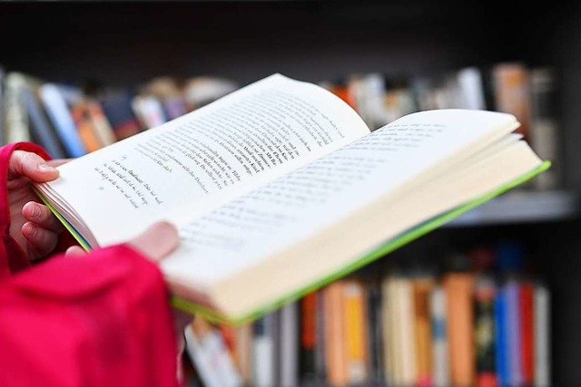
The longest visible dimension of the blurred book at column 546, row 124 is 0.2 m.
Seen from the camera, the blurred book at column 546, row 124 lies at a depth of 1.5 m.
